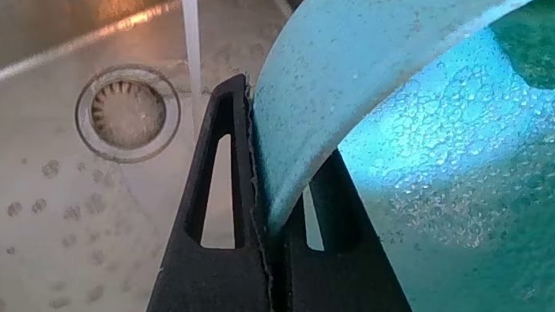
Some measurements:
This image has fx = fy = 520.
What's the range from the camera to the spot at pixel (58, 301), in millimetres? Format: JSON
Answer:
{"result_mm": 487}
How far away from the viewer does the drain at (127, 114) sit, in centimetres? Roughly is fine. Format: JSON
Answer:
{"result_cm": 56}
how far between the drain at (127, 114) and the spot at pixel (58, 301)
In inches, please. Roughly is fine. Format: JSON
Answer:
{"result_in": 8}
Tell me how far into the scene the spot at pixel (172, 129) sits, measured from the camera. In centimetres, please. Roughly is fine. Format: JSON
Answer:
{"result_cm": 56}
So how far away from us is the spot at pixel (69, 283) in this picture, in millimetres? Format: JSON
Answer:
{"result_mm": 493}
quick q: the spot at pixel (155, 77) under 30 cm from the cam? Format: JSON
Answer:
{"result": false}
